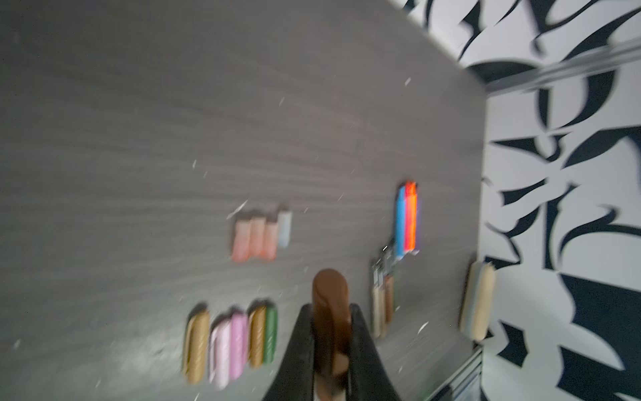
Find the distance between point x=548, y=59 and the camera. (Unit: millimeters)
Around 557 millimeters.

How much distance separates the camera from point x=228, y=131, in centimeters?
Around 22.6 centimeters.

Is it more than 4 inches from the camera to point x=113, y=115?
Yes.

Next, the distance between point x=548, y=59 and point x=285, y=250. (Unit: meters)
Around 0.764 meters.

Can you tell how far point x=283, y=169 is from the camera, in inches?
Around 10.4 inches.

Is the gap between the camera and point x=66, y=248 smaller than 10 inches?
Yes.

